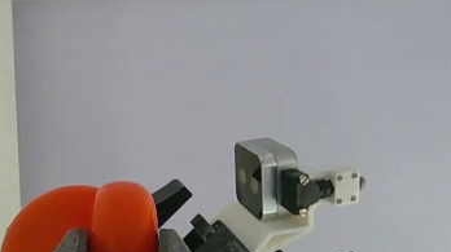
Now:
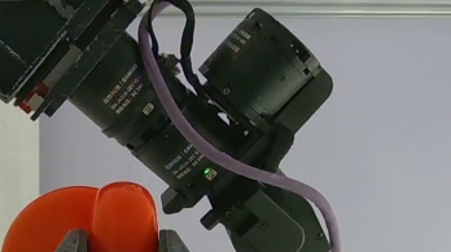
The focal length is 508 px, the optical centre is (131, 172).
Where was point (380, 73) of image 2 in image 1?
[368, 41]
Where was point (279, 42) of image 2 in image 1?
moved
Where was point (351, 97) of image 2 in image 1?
[334, 67]
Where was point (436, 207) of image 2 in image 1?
[428, 178]
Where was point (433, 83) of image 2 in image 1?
[423, 50]
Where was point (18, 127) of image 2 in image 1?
out of view
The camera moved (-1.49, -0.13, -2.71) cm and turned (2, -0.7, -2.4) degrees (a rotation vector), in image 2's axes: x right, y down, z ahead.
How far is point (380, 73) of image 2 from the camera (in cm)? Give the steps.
Match in image 1: (368, 41)
Lens distortion: small
With the camera's turn undone = (368, 41) rotated by (-2, 0.7, 2.4) degrees = (379, 69)
Disparity in y = 69 - 73 = -4 px, too small to triangulate
Depth by eye ~ 89.1 cm
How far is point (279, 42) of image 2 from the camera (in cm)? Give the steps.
Match in image 1: it moved, so can't triangulate
Depth by eye ~ 29.7 cm
